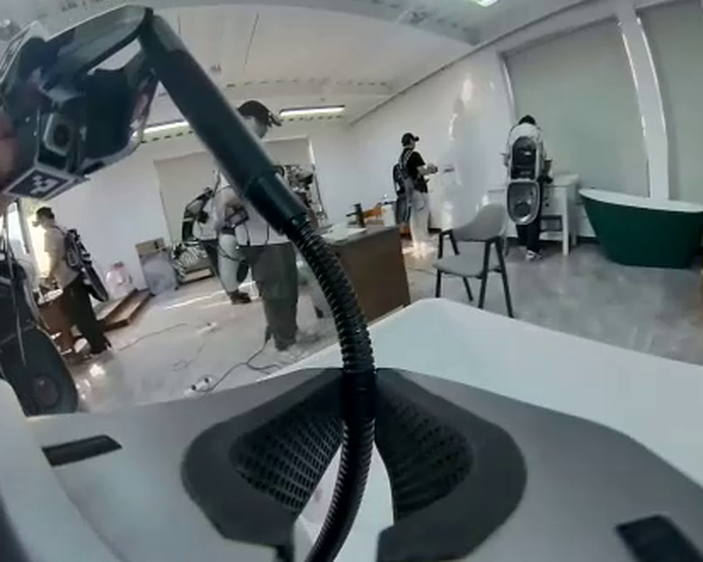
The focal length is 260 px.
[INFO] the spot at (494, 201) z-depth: 2.91 meters
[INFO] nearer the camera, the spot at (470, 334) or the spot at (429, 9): The spot at (470, 334)
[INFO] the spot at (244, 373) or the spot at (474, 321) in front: The spot at (474, 321)
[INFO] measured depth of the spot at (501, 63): 2.40 meters
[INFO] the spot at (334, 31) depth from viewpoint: 2.13 meters
